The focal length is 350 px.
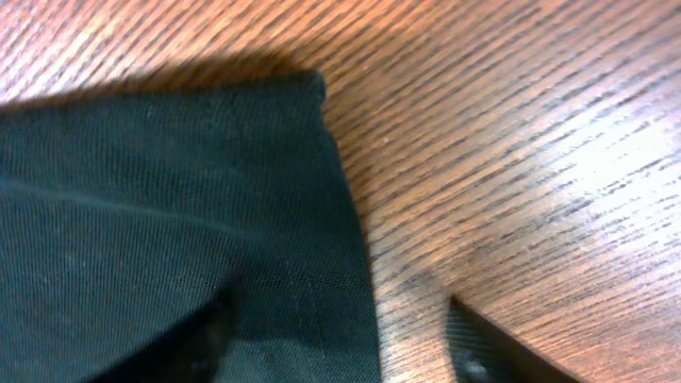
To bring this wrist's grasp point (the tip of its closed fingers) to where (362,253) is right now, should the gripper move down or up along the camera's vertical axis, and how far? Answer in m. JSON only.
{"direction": "up", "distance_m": 0.019}

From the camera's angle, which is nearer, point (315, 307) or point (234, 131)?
point (234, 131)

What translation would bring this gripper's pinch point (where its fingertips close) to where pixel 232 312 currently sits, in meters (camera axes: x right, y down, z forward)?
(-0.029, -0.001, 0.001)

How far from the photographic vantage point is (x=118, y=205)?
8.3cm

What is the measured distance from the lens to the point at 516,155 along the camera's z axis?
0.079 meters

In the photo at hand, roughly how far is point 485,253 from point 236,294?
66 mm

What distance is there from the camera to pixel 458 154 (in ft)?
0.260

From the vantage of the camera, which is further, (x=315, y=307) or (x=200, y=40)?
(x=315, y=307)

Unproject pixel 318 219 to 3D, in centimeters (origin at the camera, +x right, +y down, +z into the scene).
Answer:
(-0.4, 0.7, 8.2)

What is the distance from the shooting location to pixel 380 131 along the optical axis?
0.077 metres

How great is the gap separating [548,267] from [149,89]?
10.6cm

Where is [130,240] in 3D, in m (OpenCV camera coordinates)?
(-0.052, 0.013, 0.086)

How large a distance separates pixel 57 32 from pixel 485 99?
0.091 metres

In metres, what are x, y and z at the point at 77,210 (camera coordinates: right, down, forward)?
(-0.064, 0.005, 0.084)

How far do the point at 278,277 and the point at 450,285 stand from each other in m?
0.046

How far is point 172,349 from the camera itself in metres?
0.065

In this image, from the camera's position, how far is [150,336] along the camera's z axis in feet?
0.320

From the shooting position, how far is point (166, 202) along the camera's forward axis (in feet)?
0.267

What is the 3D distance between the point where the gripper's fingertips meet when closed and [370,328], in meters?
0.011

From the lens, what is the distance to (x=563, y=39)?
69 mm

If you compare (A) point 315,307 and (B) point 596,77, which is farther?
(A) point 315,307

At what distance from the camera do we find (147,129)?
0.242 feet

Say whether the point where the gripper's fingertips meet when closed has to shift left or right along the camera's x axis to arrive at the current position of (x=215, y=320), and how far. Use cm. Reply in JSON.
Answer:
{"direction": "left", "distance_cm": 2.9}

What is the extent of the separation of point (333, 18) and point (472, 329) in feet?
0.240

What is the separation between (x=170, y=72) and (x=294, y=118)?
29mm
